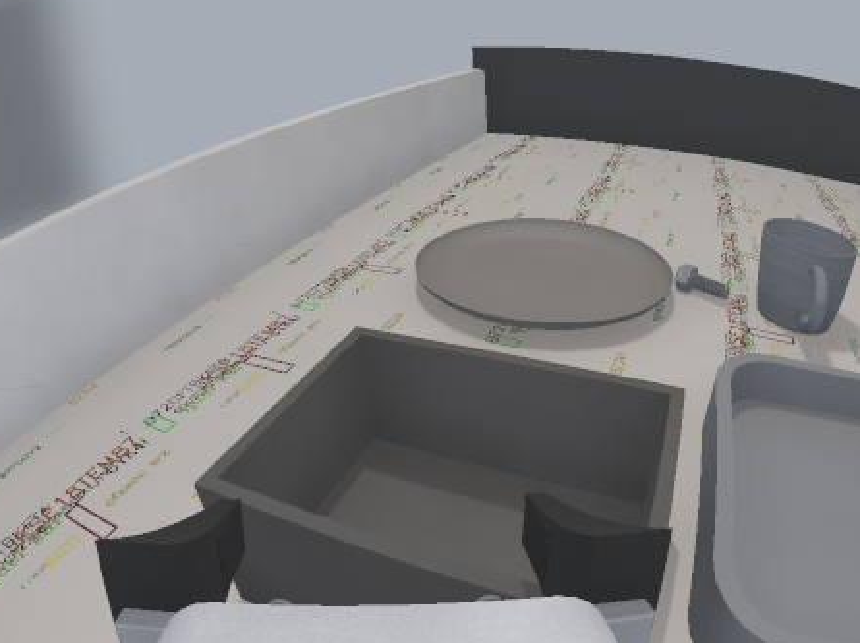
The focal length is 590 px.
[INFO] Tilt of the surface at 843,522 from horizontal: 0°
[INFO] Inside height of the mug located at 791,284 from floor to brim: 5.6 centimetres
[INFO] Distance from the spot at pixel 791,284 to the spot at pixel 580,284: 15.7 centimetres
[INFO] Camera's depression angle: 28°
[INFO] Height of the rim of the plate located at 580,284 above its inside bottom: 1.3 centimetres
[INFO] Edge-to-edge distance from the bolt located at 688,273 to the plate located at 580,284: 0.6 centimetres
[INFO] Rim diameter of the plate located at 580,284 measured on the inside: 19.5 centimetres
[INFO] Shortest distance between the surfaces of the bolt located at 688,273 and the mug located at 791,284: 2.2 centimetres
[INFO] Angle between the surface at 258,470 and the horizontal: 90°
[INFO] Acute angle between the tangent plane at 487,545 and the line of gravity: 90°
